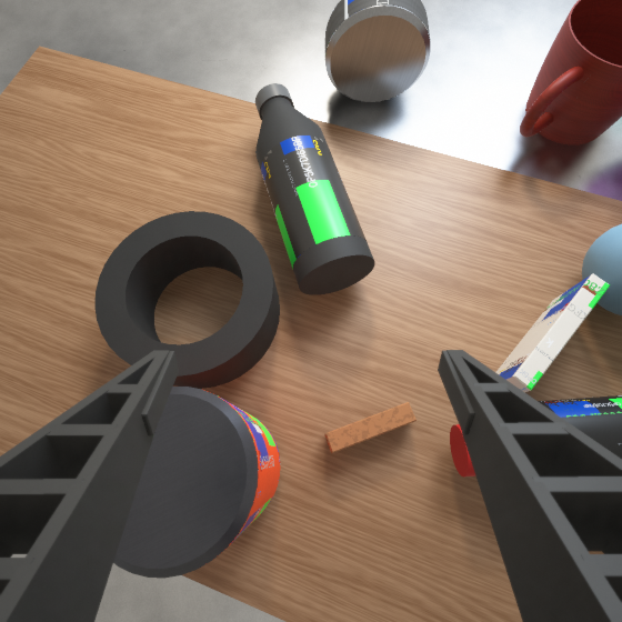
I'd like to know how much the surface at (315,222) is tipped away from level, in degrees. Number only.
12
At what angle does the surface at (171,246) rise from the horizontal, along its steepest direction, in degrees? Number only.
90
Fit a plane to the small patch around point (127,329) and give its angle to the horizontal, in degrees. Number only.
0
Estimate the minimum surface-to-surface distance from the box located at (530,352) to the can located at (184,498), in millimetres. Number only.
147
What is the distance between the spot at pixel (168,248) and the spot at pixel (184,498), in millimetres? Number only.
175
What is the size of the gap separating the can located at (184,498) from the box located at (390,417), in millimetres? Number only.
32
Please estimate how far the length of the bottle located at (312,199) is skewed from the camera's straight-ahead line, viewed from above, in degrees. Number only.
14
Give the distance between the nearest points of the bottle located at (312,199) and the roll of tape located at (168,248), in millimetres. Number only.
15
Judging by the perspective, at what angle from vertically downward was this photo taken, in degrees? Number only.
20
